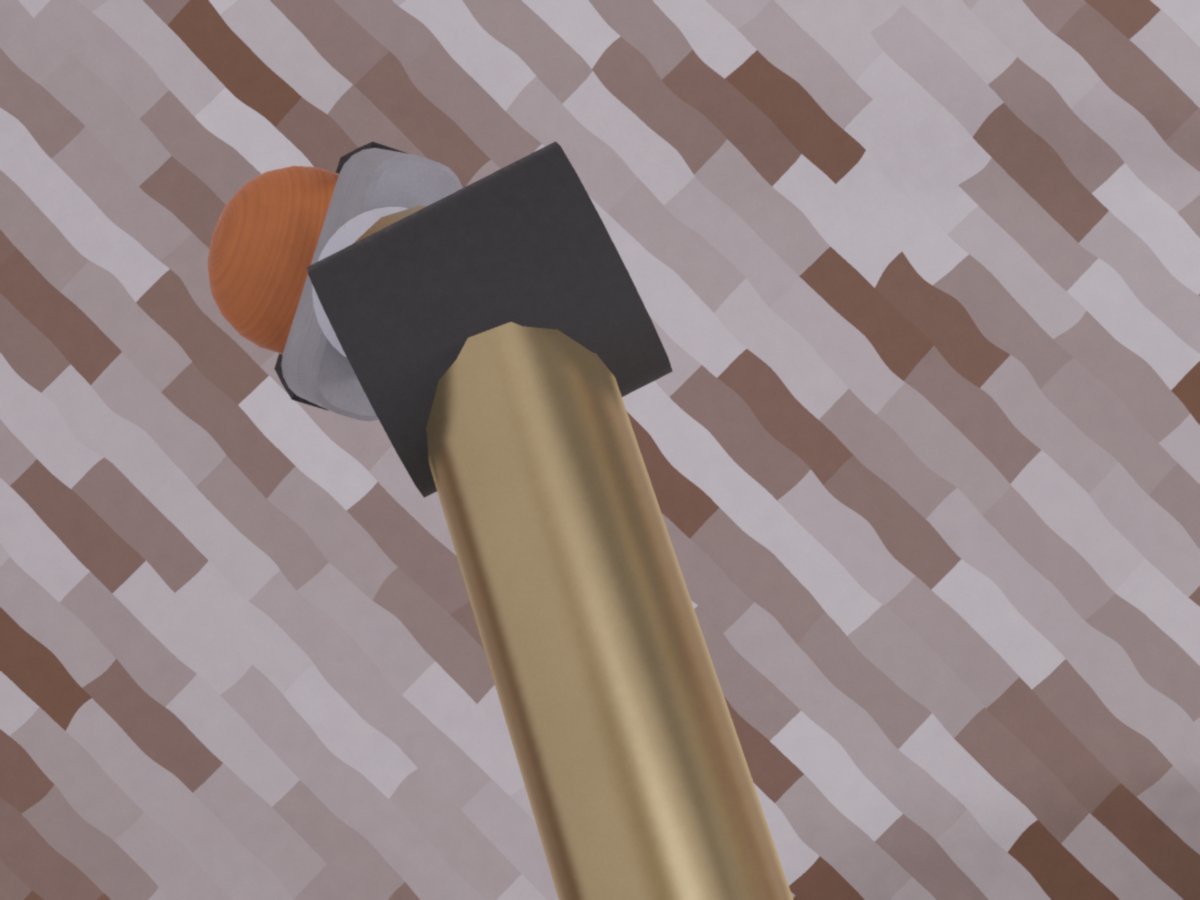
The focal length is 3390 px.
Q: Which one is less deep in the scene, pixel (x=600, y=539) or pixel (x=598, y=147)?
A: pixel (x=600, y=539)
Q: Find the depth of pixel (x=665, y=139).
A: about 1.49 metres
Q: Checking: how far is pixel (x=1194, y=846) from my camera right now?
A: about 1.48 metres
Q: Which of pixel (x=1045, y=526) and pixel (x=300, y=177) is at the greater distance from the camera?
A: pixel (x=1045, y=526)
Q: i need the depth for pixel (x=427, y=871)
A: about 1.48 metres
